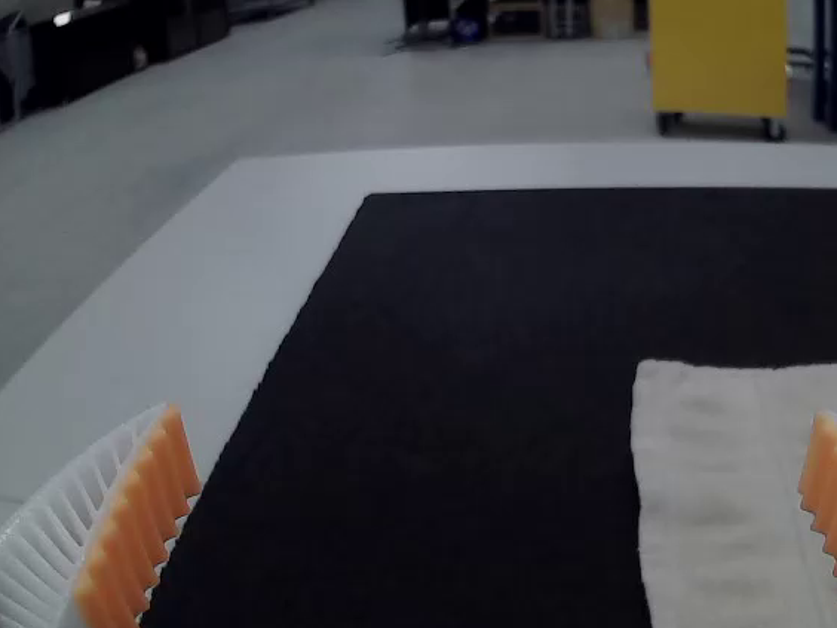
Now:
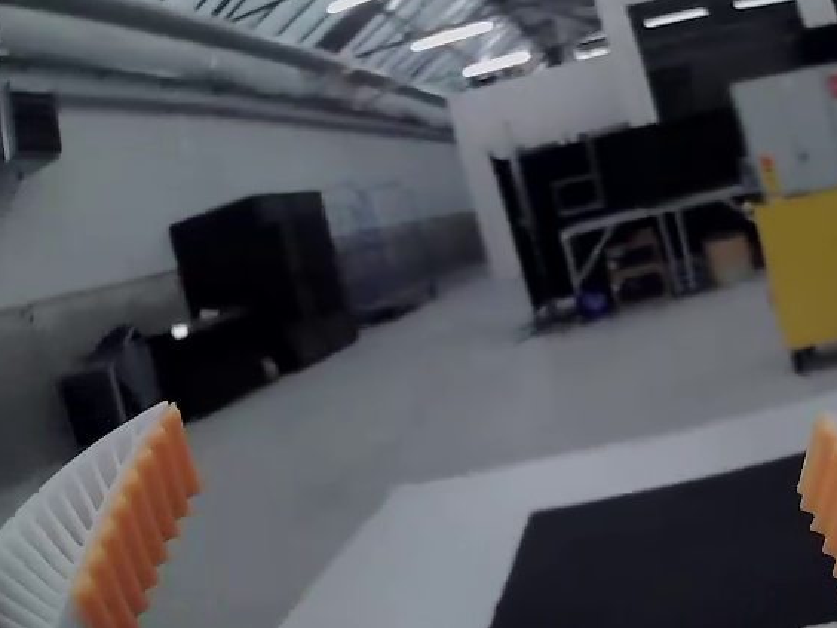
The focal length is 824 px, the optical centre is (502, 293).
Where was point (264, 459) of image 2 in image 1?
[120, 146]
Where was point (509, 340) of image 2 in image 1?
[377, 51]
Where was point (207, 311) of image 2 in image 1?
[90, 0]
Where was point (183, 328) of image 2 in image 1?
[65, 16]
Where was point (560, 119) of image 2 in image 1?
out of view
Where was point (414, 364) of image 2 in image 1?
[280, 63]
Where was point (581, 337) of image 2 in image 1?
[448, 59]
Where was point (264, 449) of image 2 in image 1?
[122, 135]
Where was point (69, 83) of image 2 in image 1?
out of view
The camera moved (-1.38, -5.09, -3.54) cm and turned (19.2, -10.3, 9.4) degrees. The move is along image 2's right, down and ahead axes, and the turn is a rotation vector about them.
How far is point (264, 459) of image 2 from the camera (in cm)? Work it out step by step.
In image 1: (120, 146)
Lens distortion: too large to triangulate
Depth ~ 518.0 cm
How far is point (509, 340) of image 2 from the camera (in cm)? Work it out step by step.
In image 1: (377, 51)
Lens distortion: too large to triangulate
Depth ~ 744.8 cm
